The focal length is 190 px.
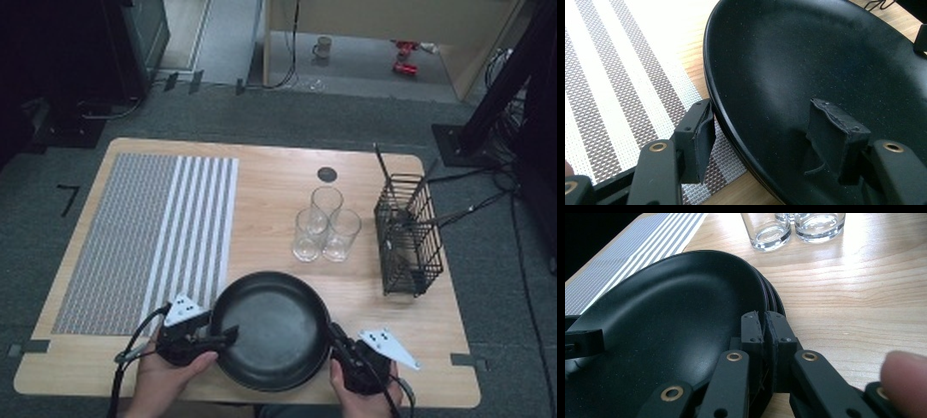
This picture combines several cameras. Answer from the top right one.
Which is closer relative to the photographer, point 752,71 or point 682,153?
point 682,153

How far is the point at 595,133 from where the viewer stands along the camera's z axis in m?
0.10

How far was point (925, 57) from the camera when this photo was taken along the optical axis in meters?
0.17

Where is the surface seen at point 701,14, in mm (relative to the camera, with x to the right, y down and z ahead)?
(-43, -88, 185)

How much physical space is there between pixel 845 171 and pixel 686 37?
0.15 metres

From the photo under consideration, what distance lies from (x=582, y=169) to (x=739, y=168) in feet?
0.27

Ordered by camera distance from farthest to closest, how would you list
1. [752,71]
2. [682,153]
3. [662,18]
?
1. [662,18]
2. [752,71]
3. [682,153]

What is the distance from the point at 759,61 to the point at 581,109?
110mm

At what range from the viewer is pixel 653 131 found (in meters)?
0.11

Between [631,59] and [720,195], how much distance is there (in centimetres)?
11.4

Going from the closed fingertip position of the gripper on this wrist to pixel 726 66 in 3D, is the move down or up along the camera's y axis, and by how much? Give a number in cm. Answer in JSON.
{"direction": "up", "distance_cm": 2.5}

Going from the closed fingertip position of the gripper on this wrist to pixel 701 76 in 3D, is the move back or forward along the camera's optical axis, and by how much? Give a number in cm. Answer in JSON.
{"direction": "forward", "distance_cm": 3.3}

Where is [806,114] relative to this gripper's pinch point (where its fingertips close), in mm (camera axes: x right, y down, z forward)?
(27, 1, 1)

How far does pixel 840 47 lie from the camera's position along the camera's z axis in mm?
175

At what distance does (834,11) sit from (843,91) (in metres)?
0.09

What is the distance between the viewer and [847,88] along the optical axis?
0.15 metres

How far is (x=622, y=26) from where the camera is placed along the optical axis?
148 mm

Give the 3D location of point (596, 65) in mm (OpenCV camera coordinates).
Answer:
(-101, -25, 124)

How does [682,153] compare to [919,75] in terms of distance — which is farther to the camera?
[919,75]

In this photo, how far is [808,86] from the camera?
0.433 feet

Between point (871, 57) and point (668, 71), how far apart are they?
188 mm

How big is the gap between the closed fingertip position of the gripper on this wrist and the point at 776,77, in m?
0.03

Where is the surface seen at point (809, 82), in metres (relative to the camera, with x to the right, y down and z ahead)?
(0.048, -0.014, 0.136)

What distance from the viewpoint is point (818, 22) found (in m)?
0.18

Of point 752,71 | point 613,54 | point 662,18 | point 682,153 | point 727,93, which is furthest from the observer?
point 662,18

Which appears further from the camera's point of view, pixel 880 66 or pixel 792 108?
pixel 880 66

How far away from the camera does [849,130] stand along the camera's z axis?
65mm
